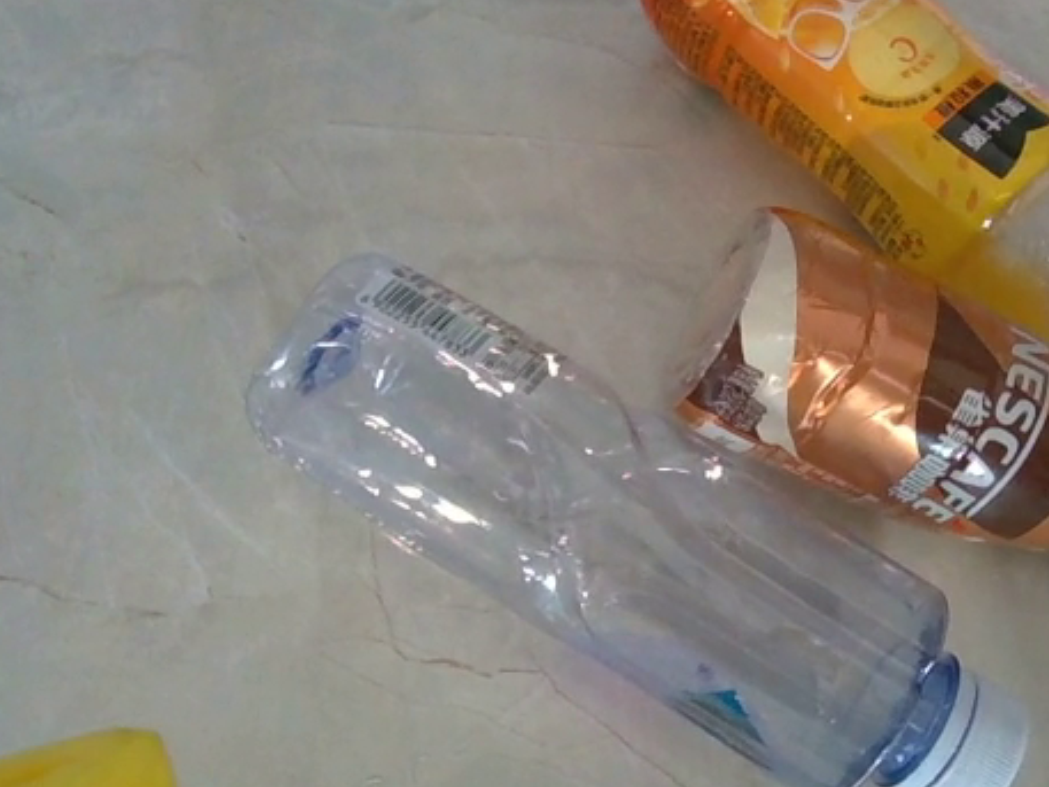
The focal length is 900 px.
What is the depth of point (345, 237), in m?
0.258
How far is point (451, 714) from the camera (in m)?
0.214
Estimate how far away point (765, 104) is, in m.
0.259
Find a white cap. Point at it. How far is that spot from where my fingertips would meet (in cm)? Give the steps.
Where the fingertips would meet: pixel (625, 777), depth ≈ 9.3 cm
White cap: pixel (965, 776), depth ≈ 18.6 cm
Ahead = object depth - fingertip depth = 18.6 - 9.3 = 9.3 cm
Right of the fingertips ≈ 7.1 cm
Down from the fingertips ≈ 3.5 cm
Total distance = sqrt(ahead^2 + right^2 + down^2) = sqrt(9.3^2 + 7.1^2 + 3.5^2) = 12.2 cm
